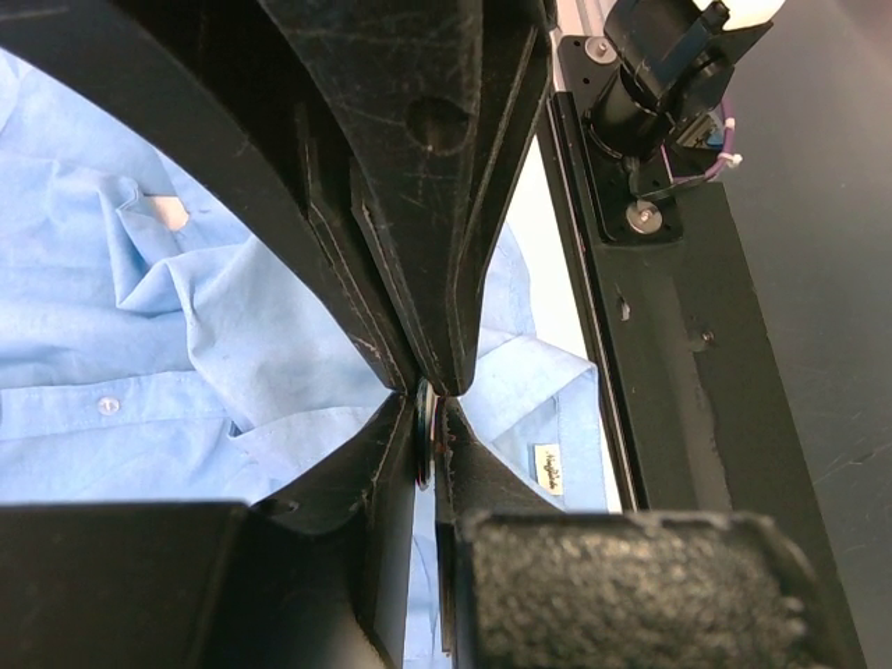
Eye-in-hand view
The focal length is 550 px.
Question: Checking: how far is the light blue shirt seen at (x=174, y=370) from my camera right now (centimetres)?
Answer: 33.0 centimeters

